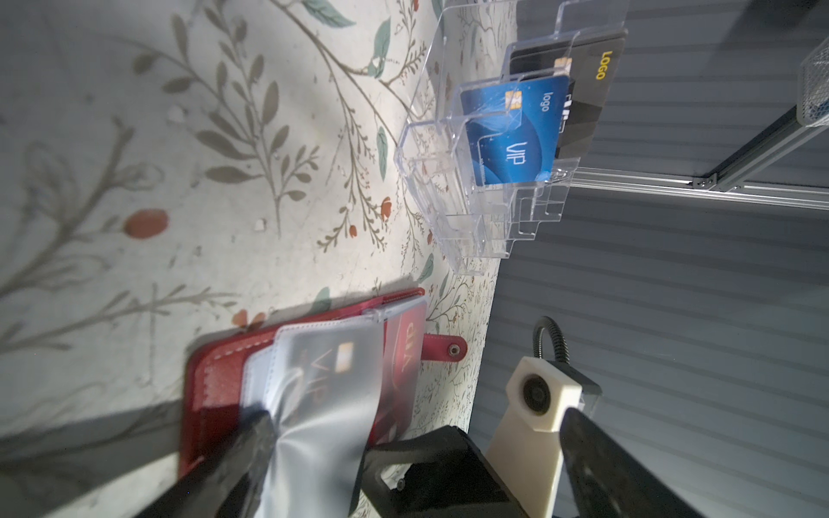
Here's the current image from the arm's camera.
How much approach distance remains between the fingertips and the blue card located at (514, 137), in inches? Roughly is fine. 5 in.
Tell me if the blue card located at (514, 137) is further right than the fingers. yes
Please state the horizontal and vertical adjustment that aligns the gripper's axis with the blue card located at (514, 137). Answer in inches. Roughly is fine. The in-plane displacement from the gripper axis to the blue card located at (514, 137) amounts to 2 in right and 3 in up.
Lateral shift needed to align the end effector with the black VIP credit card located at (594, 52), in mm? Roughly 91 mm right for the black VIP credit card located at (594, 52).
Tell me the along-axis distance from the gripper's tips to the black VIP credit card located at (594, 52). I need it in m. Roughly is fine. Estimated 0.11 m.
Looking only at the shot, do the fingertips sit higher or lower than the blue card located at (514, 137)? In the shot, the fingertips appear lower than the blue card located at (514, 137).
